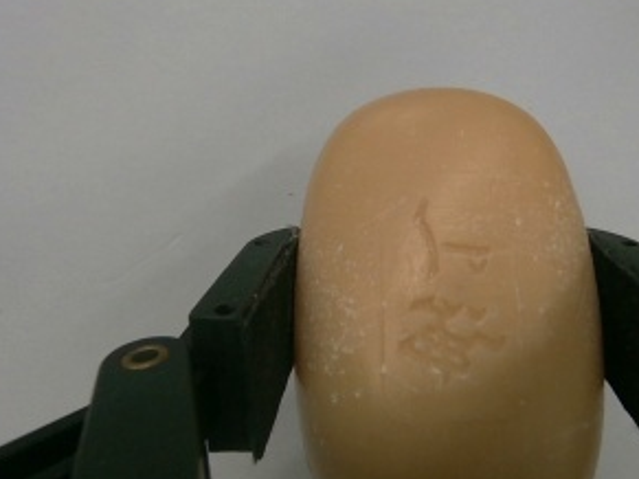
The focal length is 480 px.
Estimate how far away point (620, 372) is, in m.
0.083
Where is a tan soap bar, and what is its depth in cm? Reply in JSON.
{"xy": [449, 339], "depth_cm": 7.2}
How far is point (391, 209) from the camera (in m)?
0.082
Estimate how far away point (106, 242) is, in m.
0.147
